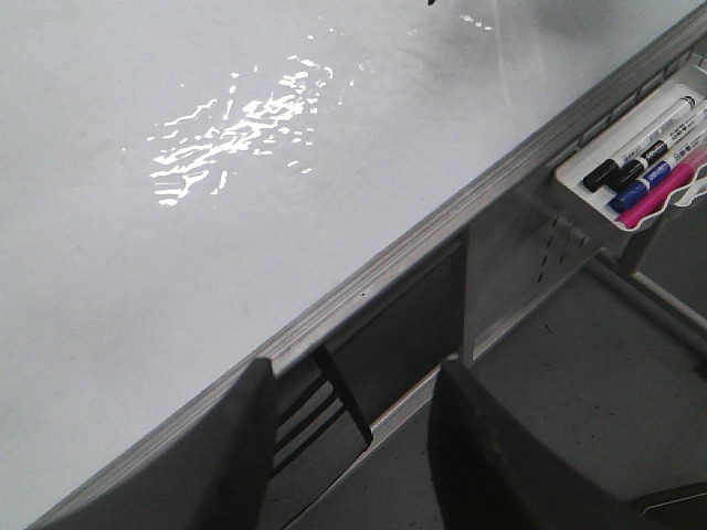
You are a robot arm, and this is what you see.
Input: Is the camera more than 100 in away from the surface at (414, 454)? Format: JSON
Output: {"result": false}
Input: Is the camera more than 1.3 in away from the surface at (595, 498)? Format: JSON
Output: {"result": true}
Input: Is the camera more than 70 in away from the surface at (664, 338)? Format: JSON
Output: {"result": false}
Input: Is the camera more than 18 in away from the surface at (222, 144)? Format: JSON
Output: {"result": false}
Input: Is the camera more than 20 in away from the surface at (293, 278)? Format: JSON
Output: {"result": false}
